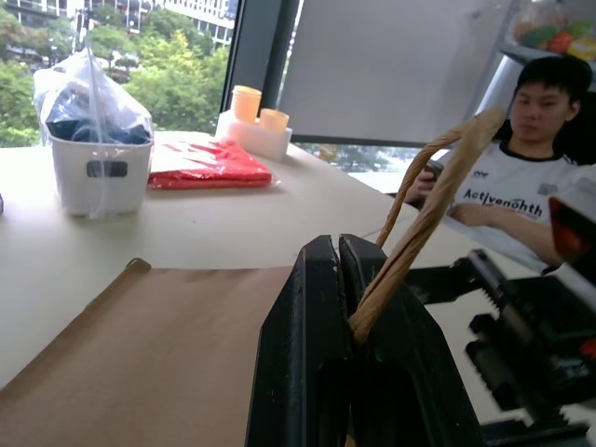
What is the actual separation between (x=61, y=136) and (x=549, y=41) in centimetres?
119.5

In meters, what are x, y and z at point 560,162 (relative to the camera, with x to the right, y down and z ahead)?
(0.660, -0.160, 0.930)

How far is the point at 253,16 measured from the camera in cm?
97.5

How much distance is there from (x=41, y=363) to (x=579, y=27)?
1.33m

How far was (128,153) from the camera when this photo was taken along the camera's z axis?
37.9cm

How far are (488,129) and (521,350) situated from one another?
133 millimetres

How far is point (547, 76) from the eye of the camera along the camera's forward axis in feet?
2.91

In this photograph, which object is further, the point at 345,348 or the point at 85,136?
the point at 85,136

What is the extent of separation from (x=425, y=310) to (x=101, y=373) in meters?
0.23

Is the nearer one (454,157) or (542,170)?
(454,157)

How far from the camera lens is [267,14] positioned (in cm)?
97.0

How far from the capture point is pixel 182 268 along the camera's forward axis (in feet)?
1.18

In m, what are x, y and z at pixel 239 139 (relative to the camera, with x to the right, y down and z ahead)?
(-0.117, -0.170, 0.729)

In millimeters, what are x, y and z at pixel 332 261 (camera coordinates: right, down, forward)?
(7, 8, 79)

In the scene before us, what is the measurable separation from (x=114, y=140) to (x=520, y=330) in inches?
15.60

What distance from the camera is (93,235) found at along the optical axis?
1.234ft

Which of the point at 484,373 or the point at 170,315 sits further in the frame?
the point at 170,315

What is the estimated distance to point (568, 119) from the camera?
3.005 feet

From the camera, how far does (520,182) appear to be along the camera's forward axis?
3.115ft

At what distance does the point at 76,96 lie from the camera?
0.39 m

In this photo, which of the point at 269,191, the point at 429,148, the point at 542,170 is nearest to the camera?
the point at 429,148

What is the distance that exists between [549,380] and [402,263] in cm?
12.8

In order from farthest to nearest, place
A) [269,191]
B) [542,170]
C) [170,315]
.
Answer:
[542,170] > [269,191] > [170,315]
